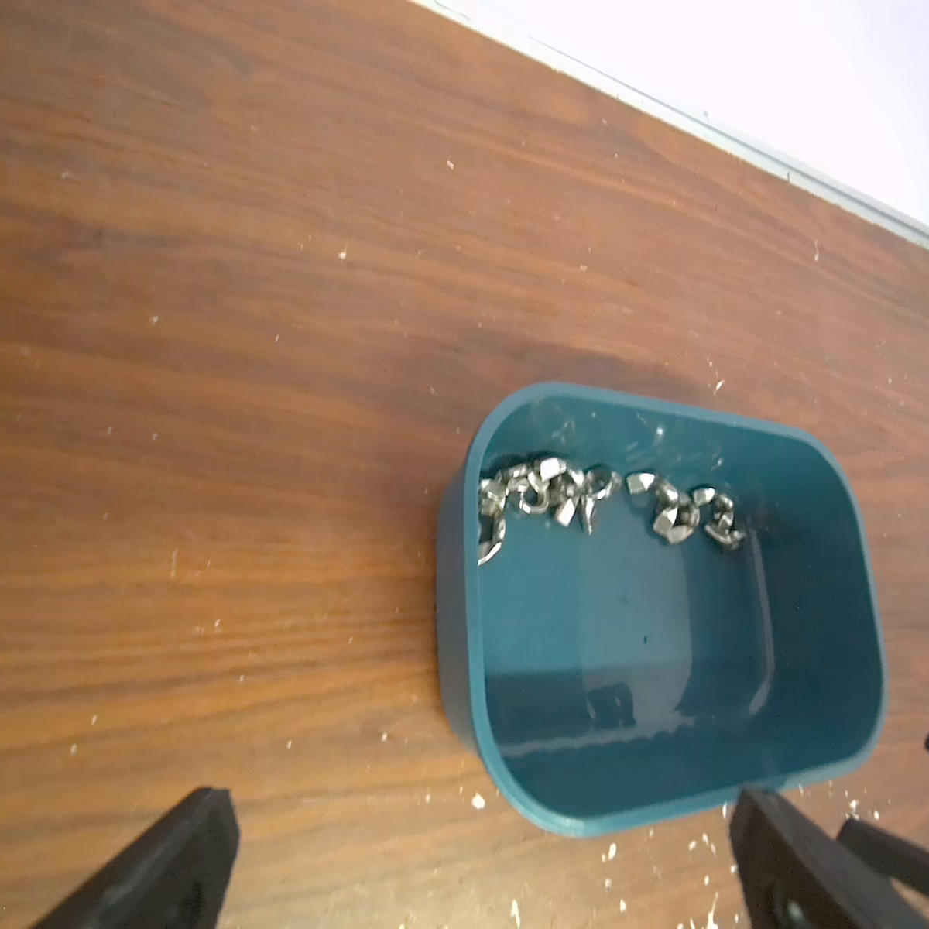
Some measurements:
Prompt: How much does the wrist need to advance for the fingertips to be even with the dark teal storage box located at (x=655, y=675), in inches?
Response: About 6.3 in, forward only.

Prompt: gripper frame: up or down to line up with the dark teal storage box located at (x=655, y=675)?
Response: Move down.

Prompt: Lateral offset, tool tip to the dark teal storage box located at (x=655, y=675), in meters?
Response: 0.099 m to the right, more or less.

